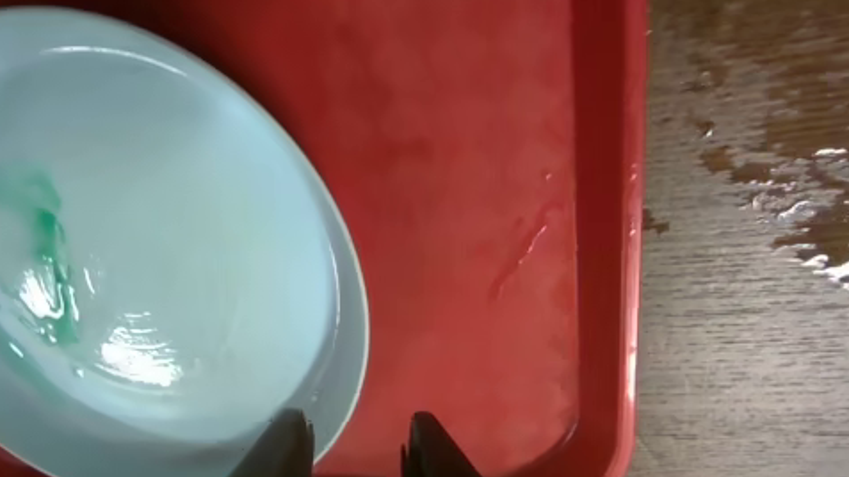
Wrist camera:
### The red tray located at (502,177) sideways from the fingers: how far? Use a full sentence.
The side offset from the fingertips to the red tray located at (502,177) works out to 4.5 centimeters to the right.

### Compute the distance along the gripper's forward axis from the finger tips to the red tray located at (502,177). Use a full sentence.
The forward offset of the red tray located at (502,177) from the gripper's fingertips along the approach axis is 9.4 centimeters.

